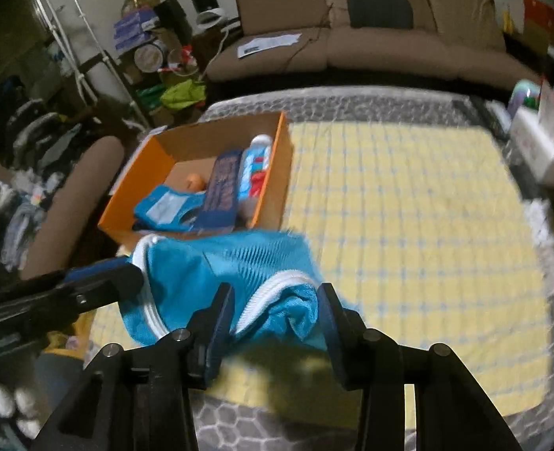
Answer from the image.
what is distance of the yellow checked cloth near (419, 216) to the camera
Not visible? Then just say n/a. From where the picture was taken, the yellow checked cloth near (419, 216) is about 31.2 cm away.
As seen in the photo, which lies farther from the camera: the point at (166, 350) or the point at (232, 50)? Between the point at (166, 350) and the point at (232, 50), the more distant from the lens is the point at (232, 50).
